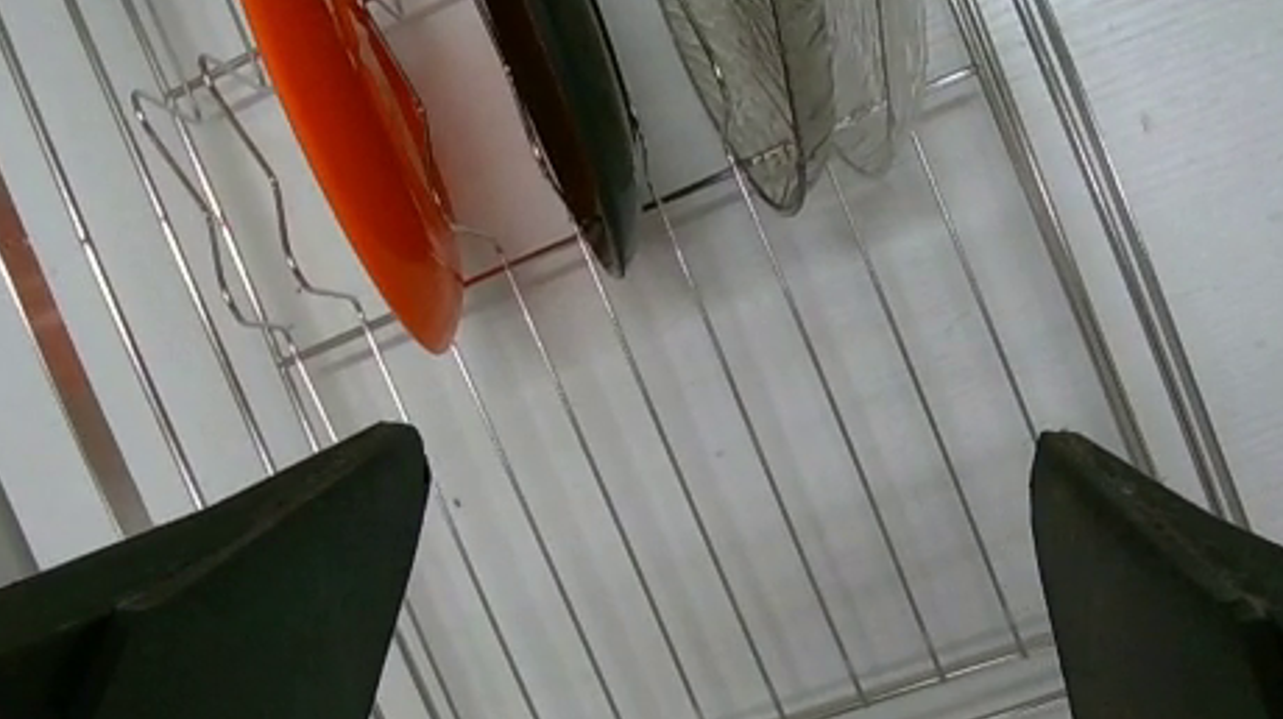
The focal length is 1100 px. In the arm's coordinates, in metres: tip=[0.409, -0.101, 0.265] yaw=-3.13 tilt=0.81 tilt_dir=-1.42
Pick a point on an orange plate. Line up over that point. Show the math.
Orange plate: at (338, 76)
Spot straight below the gripper: (850, 318)
Offset right in the image ≈ -0.122 m
Offset up in the image ≈ 0.069 m
Image right, in the arm's axes = (cos(yaw), sin(yaw)) = (cos(-3.13), sin(-3.13)) = (-1.000, -0.012)
Image up, in the arm's axes = (-sin(yaw), cos(yaw)) = (0.012, -1.000)
Move = offset right * image right + offset up * image up = -0.122 * (-1.000, -0.012) + 0.069 * (0.012, -1.000) = (0.123, -0.068) m
Target = tip + move = (0.409, -0.101) + (0.123, -0.068) = (0.532, -0.169) m
Distance to move = sqrt(0.123^2 + (-0.068)^2) = 0.141 m
Lined up before moving (within 0.02 m)? 0.141 >= 0.02, so no
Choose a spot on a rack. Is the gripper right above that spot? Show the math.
Rack: at (720, 592)
Spot straight below the gripper: (850, 318)
Offset right in the image ≈ -0.049 m
Offset up in the image ≈ -0.106 m
Image right, in the arm's axes = (cos(yaw), sin(yaw)) = (cos(-3.13), sin(-3.13)) = (-1.000, -0.012)
Image up, in the arm's axes = (-sin(yaw), cos(yaw)) = (0.012, -1.000)
Move = offset right * image right + offset up * image up = -0.049 * (-1.000, -0.012) + (-0.106) * (0.012, -1.000) = (0.048, 0.107) m
Target = tip + move = (0.409, -0.101) + (0.048, 0.107) = (0.457, 0.006) m
Distance to move = sqrt(0.048^2 + 0.107^2) = 0.117 m
Lined up (within 0.02 m)? 0.117 >= 0.02, so no
